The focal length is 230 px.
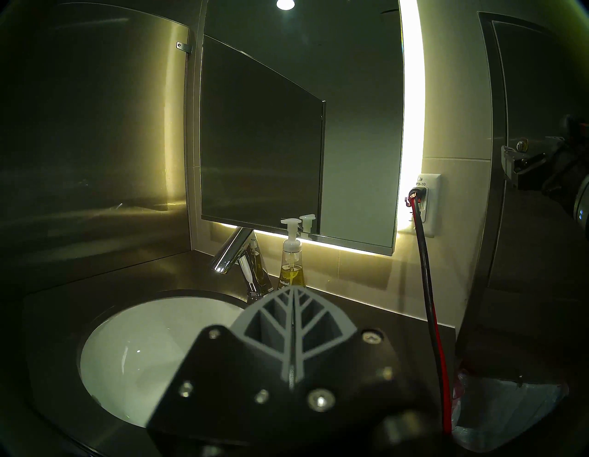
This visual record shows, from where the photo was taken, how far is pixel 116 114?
0.610 metres

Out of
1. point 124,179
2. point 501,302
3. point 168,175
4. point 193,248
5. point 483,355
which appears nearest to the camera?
point 501,302

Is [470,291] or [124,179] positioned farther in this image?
[124,179]

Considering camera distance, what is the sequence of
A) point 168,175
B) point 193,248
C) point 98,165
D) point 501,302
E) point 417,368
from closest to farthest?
point 417,368 < point 501,302 < point 98,165 < point 168,175 < point 193,248

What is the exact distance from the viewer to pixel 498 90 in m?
0.302

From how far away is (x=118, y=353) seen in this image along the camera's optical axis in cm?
40.7

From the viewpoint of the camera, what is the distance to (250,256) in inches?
20.57

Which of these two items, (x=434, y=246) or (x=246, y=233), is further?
(x=246, y=233)

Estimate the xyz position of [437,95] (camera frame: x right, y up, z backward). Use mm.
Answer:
(269, 250, -369)

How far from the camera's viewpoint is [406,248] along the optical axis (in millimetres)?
451

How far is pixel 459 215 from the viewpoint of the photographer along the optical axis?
15.21 inches

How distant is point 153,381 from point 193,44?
1060 mm

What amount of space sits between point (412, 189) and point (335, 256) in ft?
0.782

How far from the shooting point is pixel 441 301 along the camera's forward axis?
1.397 ft

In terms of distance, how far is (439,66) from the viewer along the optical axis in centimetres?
35.4

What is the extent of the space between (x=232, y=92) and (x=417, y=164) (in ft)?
1.666

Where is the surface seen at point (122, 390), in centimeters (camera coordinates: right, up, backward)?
(-32.3, -30.4, -33.9)

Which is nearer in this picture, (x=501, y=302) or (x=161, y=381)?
(x=501, y=302)

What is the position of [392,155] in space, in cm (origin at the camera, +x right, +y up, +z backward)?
(17.8, 13.2, -38.7)

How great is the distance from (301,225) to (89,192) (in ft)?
2.183

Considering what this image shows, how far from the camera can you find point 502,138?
0.318m

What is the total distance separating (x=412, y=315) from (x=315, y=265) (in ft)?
0.828

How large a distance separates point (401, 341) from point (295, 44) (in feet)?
2.172
